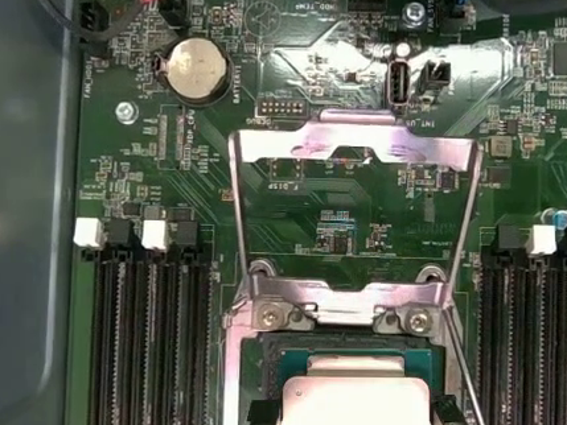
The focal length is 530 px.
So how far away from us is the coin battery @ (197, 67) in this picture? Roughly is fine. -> 7 in.
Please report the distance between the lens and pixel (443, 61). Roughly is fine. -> 7 in.
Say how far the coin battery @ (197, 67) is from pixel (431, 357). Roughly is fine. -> It comes to 5 in.
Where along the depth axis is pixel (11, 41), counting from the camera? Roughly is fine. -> Estimated at 6 in.
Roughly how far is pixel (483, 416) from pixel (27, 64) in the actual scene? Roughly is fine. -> Somewhere around 7 in.
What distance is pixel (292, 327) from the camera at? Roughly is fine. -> Roughly 6 in.
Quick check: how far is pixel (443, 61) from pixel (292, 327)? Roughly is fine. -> Best guess: 4 in.
